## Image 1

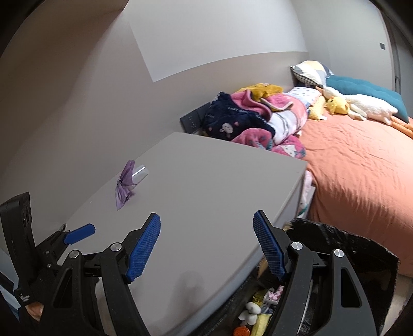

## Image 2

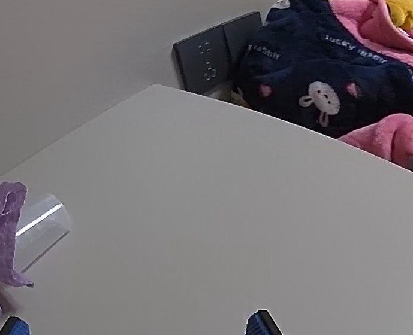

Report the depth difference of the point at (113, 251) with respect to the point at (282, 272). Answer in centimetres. 3.5
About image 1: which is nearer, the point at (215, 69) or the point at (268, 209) point at (268, 209)
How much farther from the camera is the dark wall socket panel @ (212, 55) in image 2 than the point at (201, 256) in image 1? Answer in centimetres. 29.5
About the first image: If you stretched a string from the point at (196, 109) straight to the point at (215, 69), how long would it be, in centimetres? 23.1
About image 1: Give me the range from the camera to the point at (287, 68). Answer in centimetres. 109.7
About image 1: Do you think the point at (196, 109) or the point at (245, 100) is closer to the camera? point at (245, 100)
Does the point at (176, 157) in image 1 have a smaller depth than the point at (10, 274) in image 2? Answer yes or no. no
